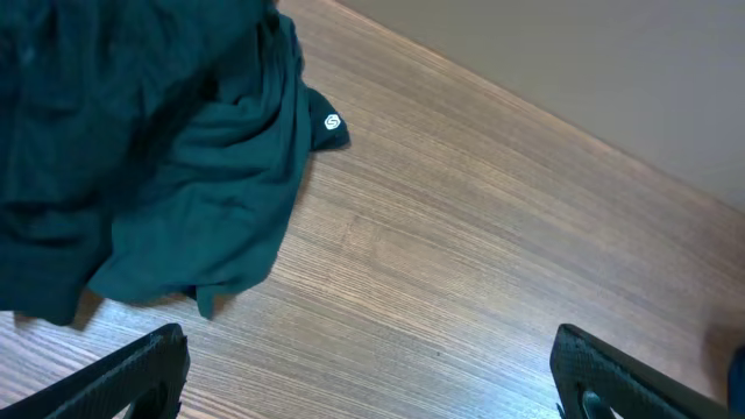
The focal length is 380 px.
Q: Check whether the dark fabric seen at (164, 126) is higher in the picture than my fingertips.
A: Yes.
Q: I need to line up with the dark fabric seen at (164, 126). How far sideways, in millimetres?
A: Around 180 mm to the left.
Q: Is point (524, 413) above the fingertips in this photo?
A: No.
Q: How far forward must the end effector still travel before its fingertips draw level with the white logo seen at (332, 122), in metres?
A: Roughly 0.37 m.
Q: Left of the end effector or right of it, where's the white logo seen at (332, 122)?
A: Looks like left.
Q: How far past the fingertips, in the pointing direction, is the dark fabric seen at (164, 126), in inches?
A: 10 in.
